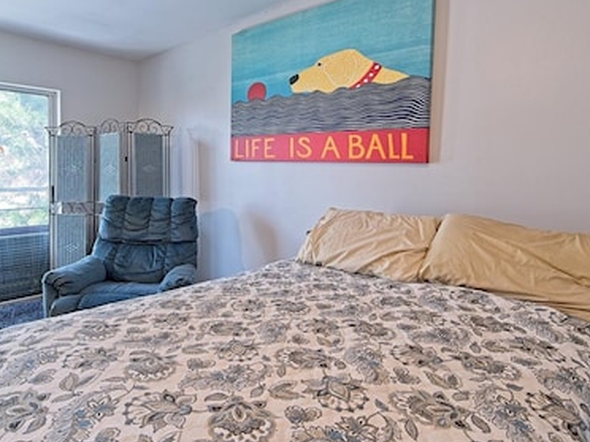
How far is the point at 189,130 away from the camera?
12.0ft

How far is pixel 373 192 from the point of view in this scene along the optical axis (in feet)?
8.50

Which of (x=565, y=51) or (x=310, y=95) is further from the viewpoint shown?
(x=310, y=95)

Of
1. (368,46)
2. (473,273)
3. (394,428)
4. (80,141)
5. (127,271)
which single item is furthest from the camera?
(80,141)

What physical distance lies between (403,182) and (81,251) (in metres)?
2.88

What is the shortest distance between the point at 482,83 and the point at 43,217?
12.5 feet

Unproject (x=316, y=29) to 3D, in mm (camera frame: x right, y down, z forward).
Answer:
(127, -1326, 2653)

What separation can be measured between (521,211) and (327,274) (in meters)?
1.00

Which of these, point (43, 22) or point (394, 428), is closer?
point (394, 428)

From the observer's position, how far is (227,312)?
1.52 metres

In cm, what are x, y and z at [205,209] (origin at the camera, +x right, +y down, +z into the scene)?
(-87, -12, 364)

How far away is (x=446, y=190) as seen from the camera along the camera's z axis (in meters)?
2.35

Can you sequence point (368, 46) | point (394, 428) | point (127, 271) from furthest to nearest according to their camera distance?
point (127, 271) → point (368, 46) → point (394, 428)

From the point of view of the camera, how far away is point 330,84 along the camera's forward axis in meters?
2.64

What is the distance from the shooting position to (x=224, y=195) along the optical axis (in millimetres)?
3447

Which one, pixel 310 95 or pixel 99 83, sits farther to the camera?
pixel 99 83

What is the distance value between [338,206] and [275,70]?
1131 millimetres

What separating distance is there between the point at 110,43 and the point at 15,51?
850mm

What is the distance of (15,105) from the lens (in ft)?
10.7

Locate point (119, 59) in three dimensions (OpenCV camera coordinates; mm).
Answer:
(-1938, -1785, 3939)

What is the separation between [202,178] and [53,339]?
257 centimetres

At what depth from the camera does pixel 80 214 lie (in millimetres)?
3501

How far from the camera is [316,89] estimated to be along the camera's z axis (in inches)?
107
